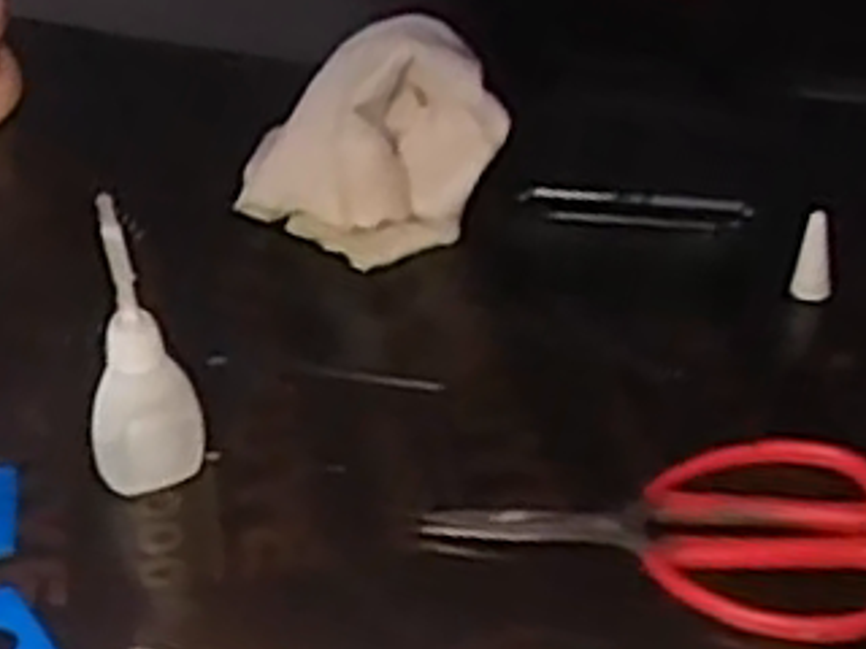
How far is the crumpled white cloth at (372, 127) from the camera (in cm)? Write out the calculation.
Endpoints: (439, 19), (326, 251)
Real size ≈ 10.4 cm
Size in pixels = √((439 − 326)² + (251 − 19)²) = 258 px
Focal length ≈ 1540 px
Depth = focal length × real size ÷ size in pixels = 1540 × 10.4 ÷ 258 = 62.1 cm
